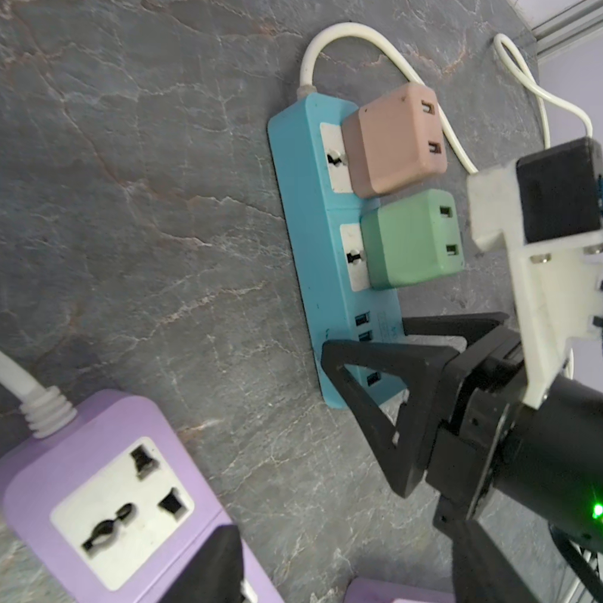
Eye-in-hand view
Looking at a see-through print of this image from the printed side, is the green plug to the right or left of the purple socket strip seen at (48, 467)?
A. right
B. left
Answer: A. right
For someone behind the camera facing the same way, is the green plug on their left-hand side?
A. no
B. yes
Answer: A. no
If the green plug were put where the purple socket strip is and the purple socket strip where the green plug is, would the purple socket strip be moving toward the camera?
A. no
B. yes
Answer: A. no
To shove the purple socket strip toward the middle of the image, which side of it do you press on, left or right?
A. right
B. left
Answer: B. left
Suppose the purple socket strip and the green plug were aligned directly in front of the lens, one behind the other. Which would hide the other, the green plug or the purple socket strip?
A. the purple socket strip
B. the green plug
Answer: A. the purple socket strip
